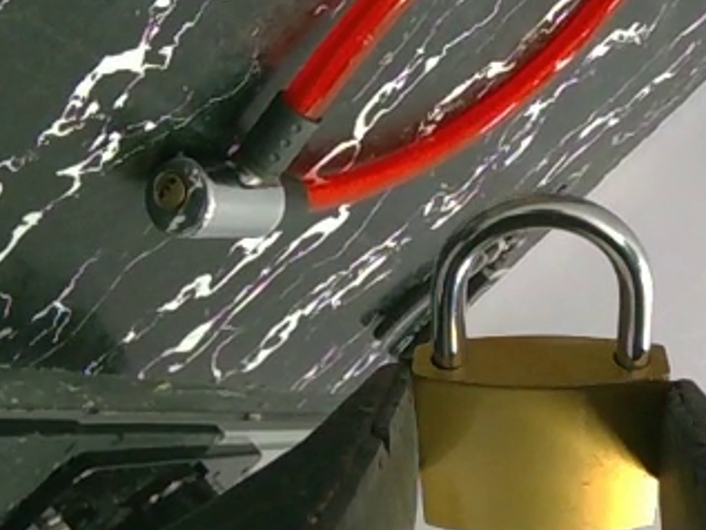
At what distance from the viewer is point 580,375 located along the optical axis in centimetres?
13.6

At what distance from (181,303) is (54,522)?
5.29 inches

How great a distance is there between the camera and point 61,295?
1.089ft

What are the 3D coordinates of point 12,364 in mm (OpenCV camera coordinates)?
(-110, 33, 347)

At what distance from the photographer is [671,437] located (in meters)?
0.117

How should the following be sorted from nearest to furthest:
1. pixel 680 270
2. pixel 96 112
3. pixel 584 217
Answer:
pixel 584 217
pixel 96 112
pixel 680 270

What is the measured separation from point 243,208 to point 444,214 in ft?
0.763

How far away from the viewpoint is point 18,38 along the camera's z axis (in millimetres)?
234

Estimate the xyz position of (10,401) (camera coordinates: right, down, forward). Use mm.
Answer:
(-118, 48, 369)

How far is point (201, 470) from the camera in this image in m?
0.548

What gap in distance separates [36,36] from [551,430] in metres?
0.159

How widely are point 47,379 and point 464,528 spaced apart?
256 mm

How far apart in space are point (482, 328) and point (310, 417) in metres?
0.172

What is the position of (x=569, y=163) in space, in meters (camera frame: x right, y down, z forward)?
(0.144, -0.068, 0.630)

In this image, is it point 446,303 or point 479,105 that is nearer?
point 446,303

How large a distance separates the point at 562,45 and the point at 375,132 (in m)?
0.111

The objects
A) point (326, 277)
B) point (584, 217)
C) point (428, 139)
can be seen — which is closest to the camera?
point (584, 217)

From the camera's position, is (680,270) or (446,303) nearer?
(446,303)

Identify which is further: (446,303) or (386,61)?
(386,61)

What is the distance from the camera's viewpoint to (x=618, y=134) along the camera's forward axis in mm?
663

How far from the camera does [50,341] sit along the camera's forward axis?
350 mm

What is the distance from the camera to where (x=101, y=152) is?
287 millimetres

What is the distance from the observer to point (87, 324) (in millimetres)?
358
